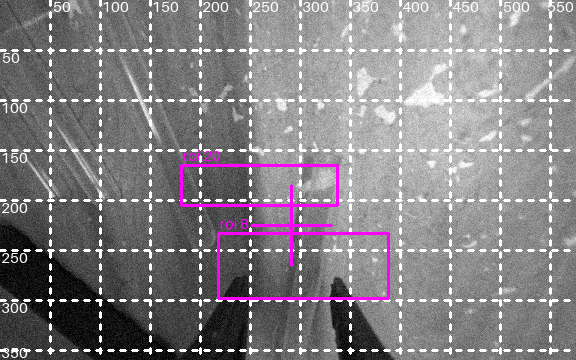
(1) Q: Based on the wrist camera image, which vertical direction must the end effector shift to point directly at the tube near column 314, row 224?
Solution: up
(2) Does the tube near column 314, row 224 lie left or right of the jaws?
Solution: right
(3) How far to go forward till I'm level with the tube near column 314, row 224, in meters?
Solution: 0.019
